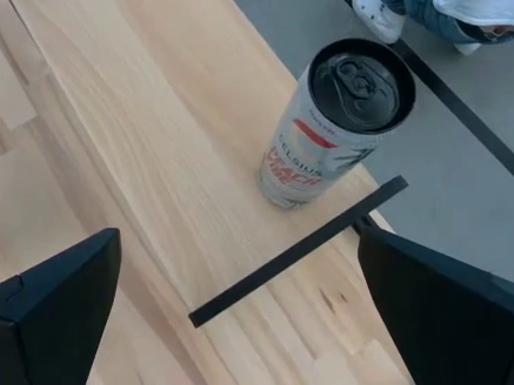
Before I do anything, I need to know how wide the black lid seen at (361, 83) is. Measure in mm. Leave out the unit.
53

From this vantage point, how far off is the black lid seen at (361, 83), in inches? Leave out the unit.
7.5

